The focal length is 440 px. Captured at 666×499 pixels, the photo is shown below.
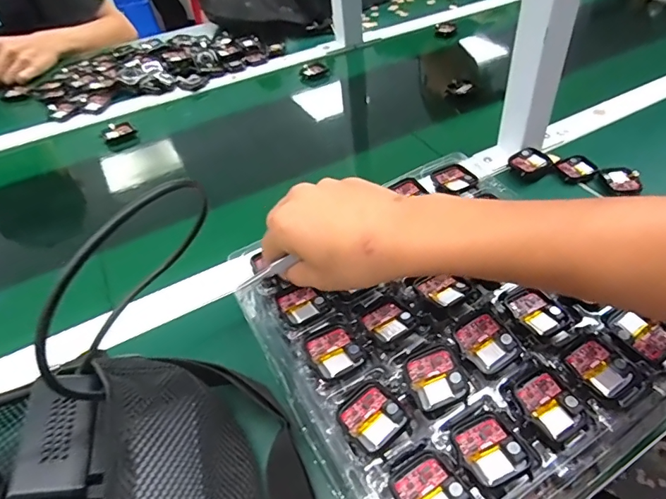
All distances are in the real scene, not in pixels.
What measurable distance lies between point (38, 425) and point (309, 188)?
216 millimetres

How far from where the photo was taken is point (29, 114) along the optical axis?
0.78 metres

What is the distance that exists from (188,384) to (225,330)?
0.13 metres

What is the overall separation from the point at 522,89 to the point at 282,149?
52.5 centimetres

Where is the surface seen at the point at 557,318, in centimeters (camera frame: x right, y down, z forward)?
(16.9, 5.2, 32.1)

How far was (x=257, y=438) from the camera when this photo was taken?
1.133 feet

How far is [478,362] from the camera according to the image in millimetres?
303

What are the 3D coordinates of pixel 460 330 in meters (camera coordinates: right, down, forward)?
(0.093, 0.059, 0.315)

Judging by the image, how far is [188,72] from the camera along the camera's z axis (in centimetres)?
78.9

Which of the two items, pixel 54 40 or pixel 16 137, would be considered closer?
pixel 16 137

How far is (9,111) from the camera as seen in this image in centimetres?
79.9

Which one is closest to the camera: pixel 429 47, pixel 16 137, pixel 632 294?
pixel 632 294

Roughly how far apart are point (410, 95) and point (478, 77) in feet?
0.84

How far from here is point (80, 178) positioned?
43.98 inches

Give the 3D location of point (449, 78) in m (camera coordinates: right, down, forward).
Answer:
(0.379, -0.553, 1.409)

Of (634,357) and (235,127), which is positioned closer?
(634,357)

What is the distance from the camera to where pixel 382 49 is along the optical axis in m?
1.35

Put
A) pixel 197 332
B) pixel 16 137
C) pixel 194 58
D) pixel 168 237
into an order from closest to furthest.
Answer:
1. pixel 197 332
2. pixel 16 137
3. pixel 194 58
4. pixel 168 237

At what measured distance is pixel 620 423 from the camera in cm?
28.1

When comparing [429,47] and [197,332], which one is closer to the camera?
[197,332]

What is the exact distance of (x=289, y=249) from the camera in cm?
30.6

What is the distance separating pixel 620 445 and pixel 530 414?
2.69 inches

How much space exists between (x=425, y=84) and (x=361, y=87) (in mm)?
618
